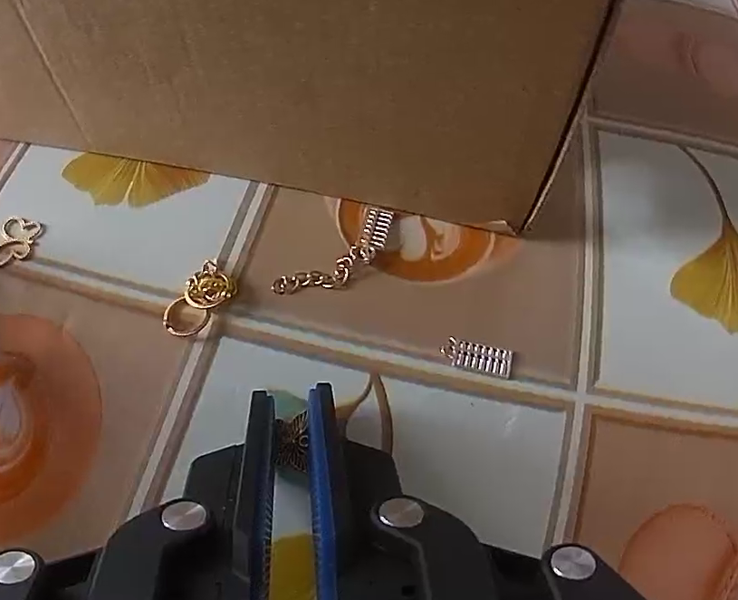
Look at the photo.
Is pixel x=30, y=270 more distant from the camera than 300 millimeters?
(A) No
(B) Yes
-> A
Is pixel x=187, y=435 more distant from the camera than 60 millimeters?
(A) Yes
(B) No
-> A
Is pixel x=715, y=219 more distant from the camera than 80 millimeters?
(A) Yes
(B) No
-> A
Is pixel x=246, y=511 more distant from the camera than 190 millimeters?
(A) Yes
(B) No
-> B
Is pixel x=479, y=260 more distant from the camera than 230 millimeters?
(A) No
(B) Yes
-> A
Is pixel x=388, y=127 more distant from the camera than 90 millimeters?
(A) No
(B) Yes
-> B
